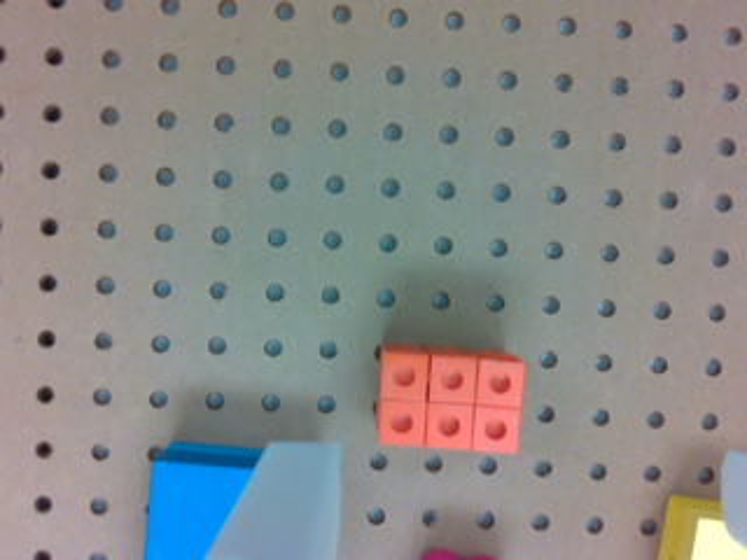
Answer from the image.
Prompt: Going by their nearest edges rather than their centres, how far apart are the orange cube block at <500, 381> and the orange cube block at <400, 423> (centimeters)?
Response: 2.1cm

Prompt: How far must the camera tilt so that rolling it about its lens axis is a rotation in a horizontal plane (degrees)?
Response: 2 deg

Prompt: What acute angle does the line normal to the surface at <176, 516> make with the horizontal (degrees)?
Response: 88 deg

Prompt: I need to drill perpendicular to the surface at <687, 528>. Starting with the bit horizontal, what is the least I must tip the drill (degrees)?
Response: 1 deg

